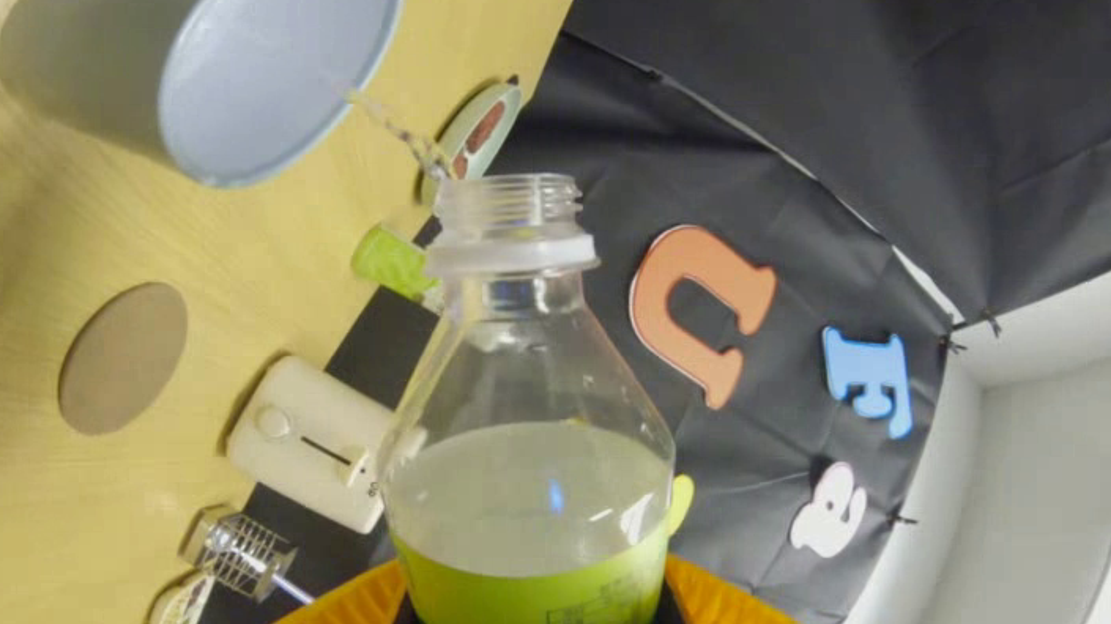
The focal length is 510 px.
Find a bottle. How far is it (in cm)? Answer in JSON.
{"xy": [528, 440], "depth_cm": 9.5}
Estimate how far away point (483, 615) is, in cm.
9.4
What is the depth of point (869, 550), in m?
1.002
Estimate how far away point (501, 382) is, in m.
0.099
